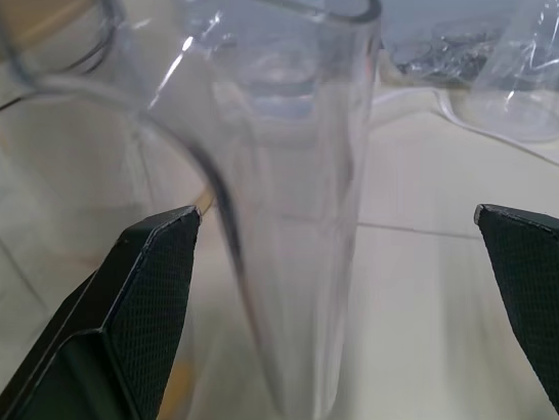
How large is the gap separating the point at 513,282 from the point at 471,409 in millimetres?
125

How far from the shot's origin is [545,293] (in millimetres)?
75

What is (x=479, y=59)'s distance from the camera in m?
0.371

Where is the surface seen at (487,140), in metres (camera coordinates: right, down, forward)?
(0.186, -0.062, 0.361)

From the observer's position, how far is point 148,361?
70 mm

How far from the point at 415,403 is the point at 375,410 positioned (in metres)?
0.019

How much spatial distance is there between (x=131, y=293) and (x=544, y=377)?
0.247 feet

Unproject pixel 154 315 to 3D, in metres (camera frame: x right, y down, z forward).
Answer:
(-0.022, 0.018, 0.072)

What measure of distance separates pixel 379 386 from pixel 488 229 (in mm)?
119

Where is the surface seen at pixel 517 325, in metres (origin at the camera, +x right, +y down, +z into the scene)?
(0.049, 0.024, 0.085)

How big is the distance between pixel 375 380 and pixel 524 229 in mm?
131

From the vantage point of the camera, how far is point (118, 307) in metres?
0.061

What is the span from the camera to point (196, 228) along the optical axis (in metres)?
0.099

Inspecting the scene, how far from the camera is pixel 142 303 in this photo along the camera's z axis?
0.222ft

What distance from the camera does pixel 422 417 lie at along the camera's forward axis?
0.179m

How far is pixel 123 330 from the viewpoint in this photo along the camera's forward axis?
0.202ft

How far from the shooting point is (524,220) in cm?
8.3

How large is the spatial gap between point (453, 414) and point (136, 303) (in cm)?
16.8
